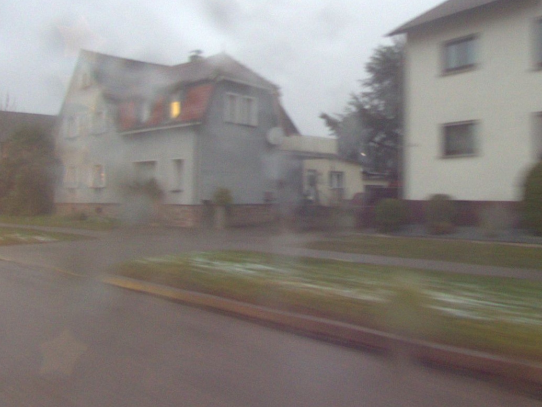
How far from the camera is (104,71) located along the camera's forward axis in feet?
99.3

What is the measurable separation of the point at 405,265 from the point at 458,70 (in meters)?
8.88

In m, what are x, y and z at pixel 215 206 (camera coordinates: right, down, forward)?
(-2.36, 0.13, 22.94)

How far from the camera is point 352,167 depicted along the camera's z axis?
3751cm

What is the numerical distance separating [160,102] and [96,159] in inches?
235

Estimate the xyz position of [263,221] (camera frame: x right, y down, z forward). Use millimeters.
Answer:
(-344, 871, 26192)

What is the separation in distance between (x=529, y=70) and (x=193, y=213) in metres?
14.7

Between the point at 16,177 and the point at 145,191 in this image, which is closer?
the point at 145,191

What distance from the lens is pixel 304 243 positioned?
52.0 ft

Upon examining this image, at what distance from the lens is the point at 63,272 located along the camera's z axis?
1103cm

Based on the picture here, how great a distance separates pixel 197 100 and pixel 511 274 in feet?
56.6

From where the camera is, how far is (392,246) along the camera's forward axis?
13784 millimetres

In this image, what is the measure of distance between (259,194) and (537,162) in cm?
1405

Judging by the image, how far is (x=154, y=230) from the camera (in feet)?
77.4

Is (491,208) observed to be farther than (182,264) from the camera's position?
Yes

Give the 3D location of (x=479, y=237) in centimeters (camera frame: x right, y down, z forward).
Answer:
(555, 88, 1347)

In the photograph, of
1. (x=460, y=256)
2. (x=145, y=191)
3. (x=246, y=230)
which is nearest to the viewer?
(x=460, y=256)

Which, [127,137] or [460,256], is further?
[127,137]

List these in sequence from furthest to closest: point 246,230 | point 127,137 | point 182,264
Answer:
point 127,137 > point 246,230 > point 182,264

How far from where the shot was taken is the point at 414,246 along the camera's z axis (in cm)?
1360

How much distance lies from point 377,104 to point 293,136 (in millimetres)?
16241

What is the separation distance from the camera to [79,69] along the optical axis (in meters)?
31.1

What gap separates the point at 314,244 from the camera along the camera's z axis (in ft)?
49.8
